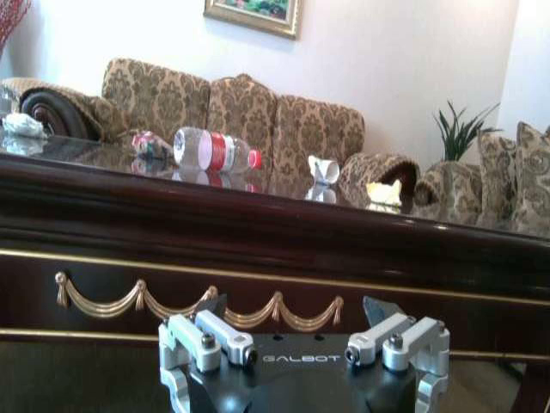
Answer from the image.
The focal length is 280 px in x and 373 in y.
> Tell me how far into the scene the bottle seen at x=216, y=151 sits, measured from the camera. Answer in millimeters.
621 mm
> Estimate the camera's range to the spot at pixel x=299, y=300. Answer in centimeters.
49.1 cm
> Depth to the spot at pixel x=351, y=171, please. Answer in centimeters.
212.7 cm
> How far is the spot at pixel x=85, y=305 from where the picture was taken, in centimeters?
42.6 cm
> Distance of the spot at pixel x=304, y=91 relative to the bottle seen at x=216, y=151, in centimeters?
213.1 cm
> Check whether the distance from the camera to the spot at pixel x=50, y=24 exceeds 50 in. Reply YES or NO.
YES
